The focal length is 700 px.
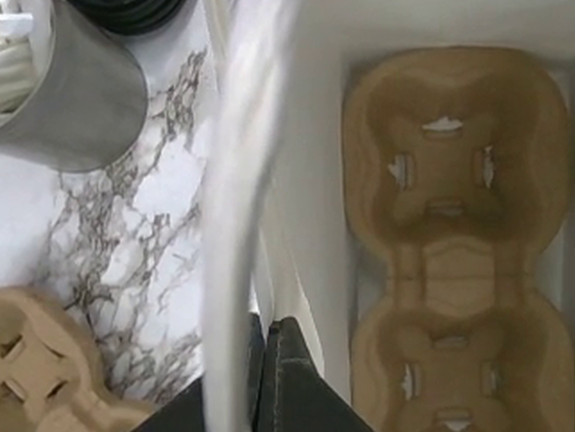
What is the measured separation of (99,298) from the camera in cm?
51.6

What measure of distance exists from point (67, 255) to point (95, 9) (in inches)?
6.94

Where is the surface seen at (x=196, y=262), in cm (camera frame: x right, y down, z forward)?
(-6.6, 3.4, 50.9)

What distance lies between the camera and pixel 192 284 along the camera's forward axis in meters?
0.51

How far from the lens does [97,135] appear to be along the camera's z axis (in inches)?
18.43

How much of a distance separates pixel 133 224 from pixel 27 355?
0.389ft

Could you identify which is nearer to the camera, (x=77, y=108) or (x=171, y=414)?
(x=171, y=414)

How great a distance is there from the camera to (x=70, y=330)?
45.9 centimetres

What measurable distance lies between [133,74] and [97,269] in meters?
0.14

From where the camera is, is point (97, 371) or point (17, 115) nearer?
point (17, 115)

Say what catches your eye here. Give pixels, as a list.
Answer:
- carrier (457, 253)

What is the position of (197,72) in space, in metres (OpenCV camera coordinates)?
(-0.065, -0.104, 0.517)

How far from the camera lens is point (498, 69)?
272 millimetres

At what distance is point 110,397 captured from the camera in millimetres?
463

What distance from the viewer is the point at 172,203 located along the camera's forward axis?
51.4cm

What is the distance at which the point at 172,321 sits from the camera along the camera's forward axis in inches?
20.08

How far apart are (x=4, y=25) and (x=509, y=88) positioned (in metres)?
0.21

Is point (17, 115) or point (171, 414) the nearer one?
point (171, 414)
